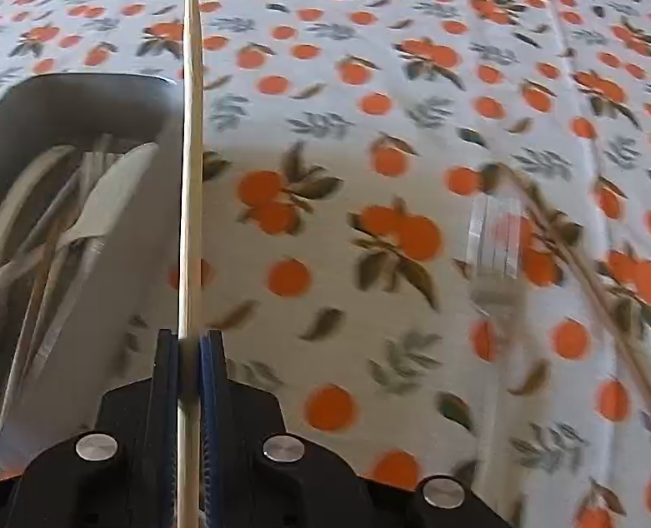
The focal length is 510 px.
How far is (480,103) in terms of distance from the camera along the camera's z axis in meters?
0.316

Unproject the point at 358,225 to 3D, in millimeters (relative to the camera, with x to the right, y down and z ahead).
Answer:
(17, -19, 263)

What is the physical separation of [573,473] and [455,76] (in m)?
0.256

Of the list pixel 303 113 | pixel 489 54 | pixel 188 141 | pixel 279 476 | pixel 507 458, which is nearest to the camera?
pixel 279 476

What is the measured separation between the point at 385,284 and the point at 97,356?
0.135 m

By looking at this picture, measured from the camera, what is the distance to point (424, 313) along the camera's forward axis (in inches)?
9.24

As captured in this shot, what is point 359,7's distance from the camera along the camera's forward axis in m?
0.383

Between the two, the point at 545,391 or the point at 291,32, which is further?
the point at 291,32

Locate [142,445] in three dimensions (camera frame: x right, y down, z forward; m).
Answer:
(-0.030, 0.032, 0.080)

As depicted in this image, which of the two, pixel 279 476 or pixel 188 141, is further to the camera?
pixel 188 141

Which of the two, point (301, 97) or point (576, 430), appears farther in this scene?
point (301, 97)

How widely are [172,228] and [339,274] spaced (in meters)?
0.089

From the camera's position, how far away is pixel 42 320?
22.2cm

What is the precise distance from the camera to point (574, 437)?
20.1 cm

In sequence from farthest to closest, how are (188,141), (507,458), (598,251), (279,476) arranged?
(598,251) → (507,458) → (188,141) → (279,476)

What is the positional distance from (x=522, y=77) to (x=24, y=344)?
0.354 metres

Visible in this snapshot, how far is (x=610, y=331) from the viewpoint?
0.228m

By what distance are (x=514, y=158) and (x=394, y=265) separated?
0.109 metres

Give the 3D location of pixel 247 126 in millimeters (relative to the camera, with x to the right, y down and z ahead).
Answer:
(-46, -84, 304)

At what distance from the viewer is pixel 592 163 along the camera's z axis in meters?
0.288

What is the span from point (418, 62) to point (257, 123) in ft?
0.418

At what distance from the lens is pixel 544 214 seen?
0.873 feet

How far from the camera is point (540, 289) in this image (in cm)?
24.2
